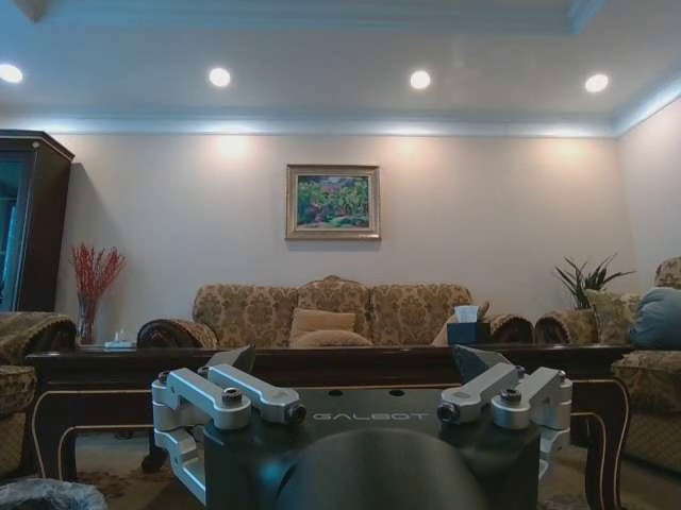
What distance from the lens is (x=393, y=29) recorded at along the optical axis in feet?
9.001

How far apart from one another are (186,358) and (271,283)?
228.8cm

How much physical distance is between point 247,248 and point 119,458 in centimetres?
184.0

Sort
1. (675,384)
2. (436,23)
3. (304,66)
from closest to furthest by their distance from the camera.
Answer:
(675,384), (436,23), (304,66)

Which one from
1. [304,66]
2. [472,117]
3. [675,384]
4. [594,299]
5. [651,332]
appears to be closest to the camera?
[675,384]

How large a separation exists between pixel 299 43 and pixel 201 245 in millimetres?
1728

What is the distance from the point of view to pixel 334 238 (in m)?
3.494

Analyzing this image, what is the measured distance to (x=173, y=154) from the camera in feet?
11.795

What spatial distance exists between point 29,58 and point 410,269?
3269 millimetres

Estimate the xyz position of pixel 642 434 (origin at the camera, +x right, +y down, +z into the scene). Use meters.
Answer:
(1.231, 0.703, 1.645)

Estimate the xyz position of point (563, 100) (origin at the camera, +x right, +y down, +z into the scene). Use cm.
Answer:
(200.0, -137.9, 359.3)

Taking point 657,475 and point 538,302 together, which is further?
point 538,302

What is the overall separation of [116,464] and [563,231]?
363.0 centimetres

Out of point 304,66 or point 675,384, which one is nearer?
point 675,384

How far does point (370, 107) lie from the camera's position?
3689 millimetres

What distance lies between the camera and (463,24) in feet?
9.008

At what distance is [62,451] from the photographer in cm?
110.8

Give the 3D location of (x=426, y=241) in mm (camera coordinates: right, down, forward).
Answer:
(778, -140, 3521)

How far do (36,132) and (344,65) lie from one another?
2.358 m

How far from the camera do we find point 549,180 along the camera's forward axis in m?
3.689

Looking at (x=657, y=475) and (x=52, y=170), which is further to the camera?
(x=52, y=170)

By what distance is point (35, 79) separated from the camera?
10.601 ft

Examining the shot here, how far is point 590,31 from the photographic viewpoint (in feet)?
9.148
